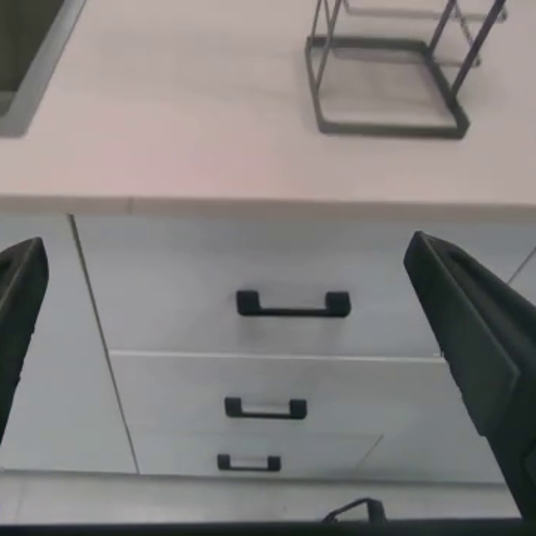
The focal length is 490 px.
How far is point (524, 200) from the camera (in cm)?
35.9
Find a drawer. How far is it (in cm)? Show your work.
Location: (210, 454)
Edge pixels: (135, 453), (363, 458)
Size in the image = sqrt((363 - 135)^2 + (458 - 453)^2) = 228 px
True size ≈ 37.8 cm
Distance from the camera = focal length * true size / size in the image = 490 * 37.8 / 228 = 81.2 cm
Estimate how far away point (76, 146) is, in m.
0.386
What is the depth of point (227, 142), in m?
0.395
